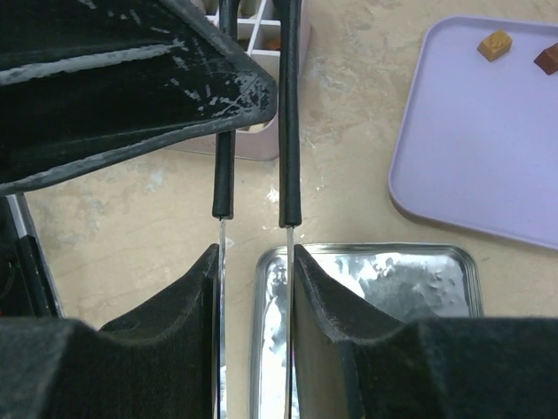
Which side edge, left or right, could the lilac tray at column 511, row 168 reach with the shorter sideways trip?
(a) left (b) right
-> b
Is it false that the lilac tray at column 511, row 168 sits right of the photo's centre?
(a) yes (b) no
-> b
